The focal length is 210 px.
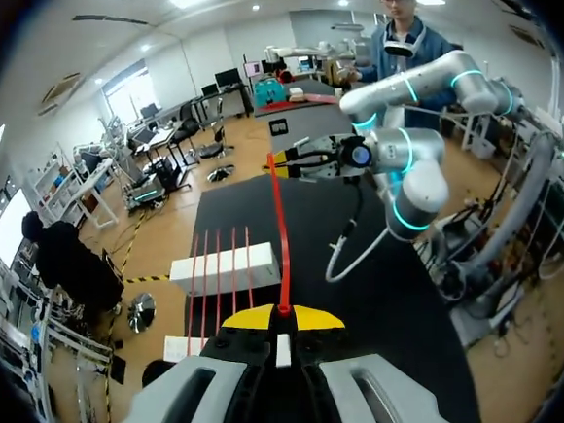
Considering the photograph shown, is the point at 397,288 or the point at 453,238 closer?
the point at 397,288

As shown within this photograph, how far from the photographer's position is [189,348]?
1.055 ft

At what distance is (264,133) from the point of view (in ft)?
10.86

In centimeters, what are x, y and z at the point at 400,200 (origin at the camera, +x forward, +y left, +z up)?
(37.1, -24.0, 2.3)

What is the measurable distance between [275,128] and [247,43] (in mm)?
3772

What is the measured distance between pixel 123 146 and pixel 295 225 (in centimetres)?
293.3

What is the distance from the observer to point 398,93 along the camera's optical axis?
0.47m

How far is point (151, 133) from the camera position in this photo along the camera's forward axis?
6.971 ft

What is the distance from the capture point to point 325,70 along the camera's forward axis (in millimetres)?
3706

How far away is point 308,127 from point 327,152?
1.57 m

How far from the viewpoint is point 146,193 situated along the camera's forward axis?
228.2cm

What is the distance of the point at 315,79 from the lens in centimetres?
413.3

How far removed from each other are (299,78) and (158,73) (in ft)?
11.74

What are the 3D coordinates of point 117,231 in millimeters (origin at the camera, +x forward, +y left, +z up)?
(2207, 2324, -263)

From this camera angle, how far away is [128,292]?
1.47m

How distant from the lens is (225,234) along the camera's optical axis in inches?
27.14

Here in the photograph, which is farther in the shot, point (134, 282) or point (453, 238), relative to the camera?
point (134, 282)

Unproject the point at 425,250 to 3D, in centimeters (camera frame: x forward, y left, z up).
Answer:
(106.1, -90.8, -24.0)

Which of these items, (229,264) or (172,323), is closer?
(229,264)

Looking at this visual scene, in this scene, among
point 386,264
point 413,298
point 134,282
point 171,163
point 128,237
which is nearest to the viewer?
point 413,298

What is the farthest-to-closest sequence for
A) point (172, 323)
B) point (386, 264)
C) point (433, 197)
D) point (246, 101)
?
point (246, 101) > point (172, 323) > point (386, 264) > point (433, 197)

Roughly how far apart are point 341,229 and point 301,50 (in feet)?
5.65

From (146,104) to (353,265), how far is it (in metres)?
6.12
